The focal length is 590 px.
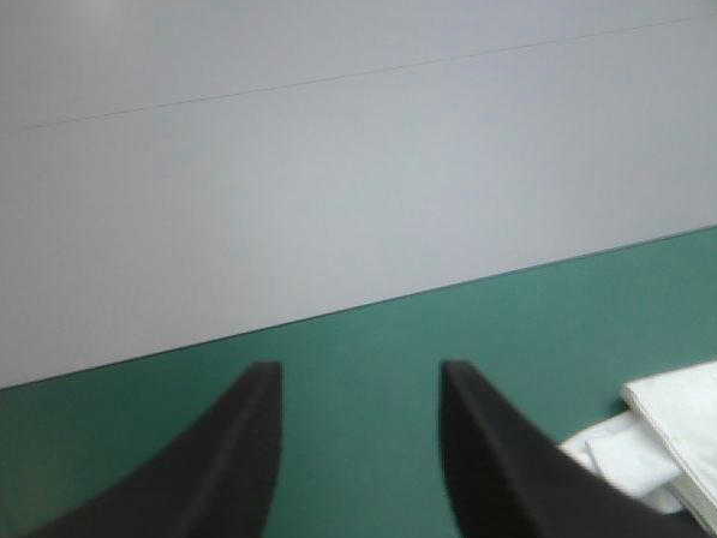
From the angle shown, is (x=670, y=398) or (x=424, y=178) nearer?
(x=670, y=398)

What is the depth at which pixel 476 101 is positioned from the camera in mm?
766

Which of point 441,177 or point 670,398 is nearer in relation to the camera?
point 670,398

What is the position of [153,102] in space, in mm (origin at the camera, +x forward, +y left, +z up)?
(757, 263, 213)

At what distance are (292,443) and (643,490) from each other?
258mm

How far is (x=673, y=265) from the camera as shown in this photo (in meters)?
0.586

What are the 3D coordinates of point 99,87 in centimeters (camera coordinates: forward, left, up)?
(77.9, 34.1, 24.0)

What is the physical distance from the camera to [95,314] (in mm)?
544

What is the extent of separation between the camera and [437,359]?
0.514 meters

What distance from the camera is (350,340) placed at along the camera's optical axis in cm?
52.8

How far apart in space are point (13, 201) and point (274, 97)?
12.84 inches

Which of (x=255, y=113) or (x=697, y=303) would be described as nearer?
(x=697, y=303)

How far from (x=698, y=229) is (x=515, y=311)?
231 millimetres

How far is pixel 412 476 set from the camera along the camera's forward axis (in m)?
0.449

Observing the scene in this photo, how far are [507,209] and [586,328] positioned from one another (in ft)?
0.524

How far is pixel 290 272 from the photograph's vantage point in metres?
0.577

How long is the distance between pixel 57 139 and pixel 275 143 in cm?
25.9

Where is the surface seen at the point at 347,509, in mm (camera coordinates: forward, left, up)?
(432, 8, -172)

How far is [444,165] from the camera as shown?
2.239ft

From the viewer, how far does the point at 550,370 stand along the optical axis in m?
0.507

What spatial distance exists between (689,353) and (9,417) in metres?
0.565
